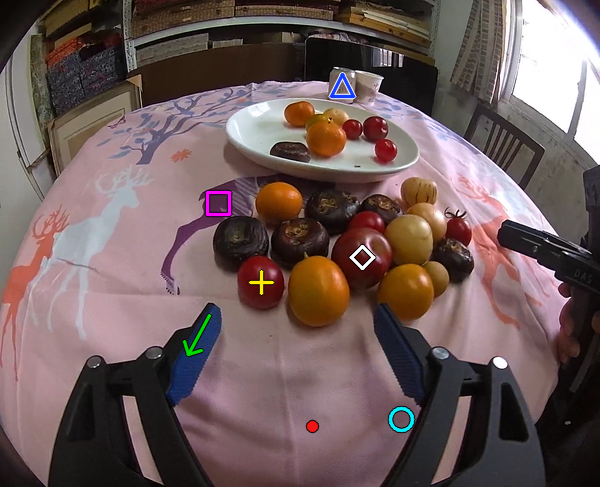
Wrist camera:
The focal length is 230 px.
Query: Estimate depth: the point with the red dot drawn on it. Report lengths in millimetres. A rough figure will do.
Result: 96 mm
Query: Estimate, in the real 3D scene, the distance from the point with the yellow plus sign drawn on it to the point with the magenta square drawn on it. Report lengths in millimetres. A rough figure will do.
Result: 114 mm
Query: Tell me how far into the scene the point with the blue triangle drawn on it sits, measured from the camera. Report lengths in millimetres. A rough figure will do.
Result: 434 mm
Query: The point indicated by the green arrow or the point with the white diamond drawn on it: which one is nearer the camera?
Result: the point indicated by the green arrow
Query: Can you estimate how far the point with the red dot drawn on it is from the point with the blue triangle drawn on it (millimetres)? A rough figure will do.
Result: 588 mm
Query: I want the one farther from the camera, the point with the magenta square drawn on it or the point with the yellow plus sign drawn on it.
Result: the point with the magenta square drawn on it
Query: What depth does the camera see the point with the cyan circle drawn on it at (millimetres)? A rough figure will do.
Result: 93 mm
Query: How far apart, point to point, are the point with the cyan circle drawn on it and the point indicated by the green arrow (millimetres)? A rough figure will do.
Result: 117 mm
